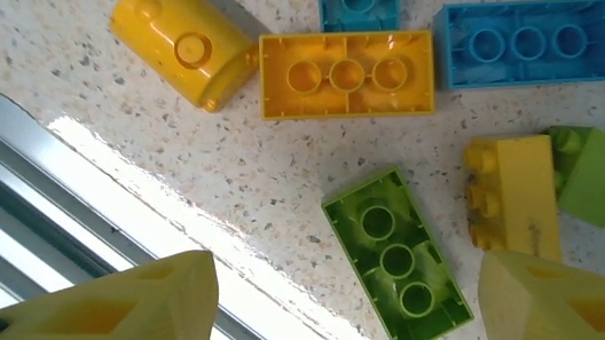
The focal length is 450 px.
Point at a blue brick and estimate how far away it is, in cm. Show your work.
Position in the image: (527, 42)
Edges: (522, 1), (527, 84)
Size in the image = √((527 − 522)² + (84 − 1)²) = 83 px
Actual size ≈ 3.2 cm
Distance = focal length × actual size ÷ size in the image = 450 × 3.2 ÷ 83 = 17.3 cm
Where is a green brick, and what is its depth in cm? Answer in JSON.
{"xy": [398, 260], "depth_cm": 16.8}
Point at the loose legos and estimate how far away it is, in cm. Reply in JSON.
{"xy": [346, 73], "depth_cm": 16.9}
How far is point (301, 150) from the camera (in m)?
0.186
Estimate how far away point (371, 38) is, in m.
0.167
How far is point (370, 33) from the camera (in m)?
0.165
